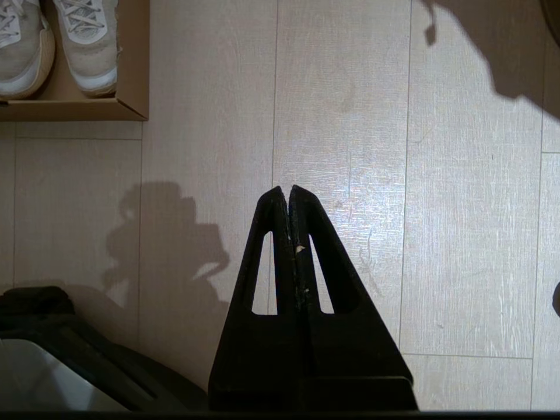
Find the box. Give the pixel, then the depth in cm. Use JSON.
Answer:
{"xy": [132, 70], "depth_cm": 50.3}

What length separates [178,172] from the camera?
22.74 inches

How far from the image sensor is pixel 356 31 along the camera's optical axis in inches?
22.60

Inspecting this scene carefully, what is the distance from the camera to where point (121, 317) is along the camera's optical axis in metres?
0.583

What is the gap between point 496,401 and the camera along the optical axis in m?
0.598

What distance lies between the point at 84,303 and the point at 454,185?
60.6cm

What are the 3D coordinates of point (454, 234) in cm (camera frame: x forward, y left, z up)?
(59.0, -26.4, -3.7)

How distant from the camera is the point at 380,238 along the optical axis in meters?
0.588

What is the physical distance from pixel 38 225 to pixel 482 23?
75.0 centimetres

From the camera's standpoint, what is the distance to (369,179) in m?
0.584

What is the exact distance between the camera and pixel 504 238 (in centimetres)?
59.2

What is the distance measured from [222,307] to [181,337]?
82mm

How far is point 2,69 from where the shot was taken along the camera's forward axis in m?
0.507

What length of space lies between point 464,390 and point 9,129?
2.707 ft

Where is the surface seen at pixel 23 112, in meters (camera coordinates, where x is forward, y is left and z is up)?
(0.494, 0.354, 0.135)
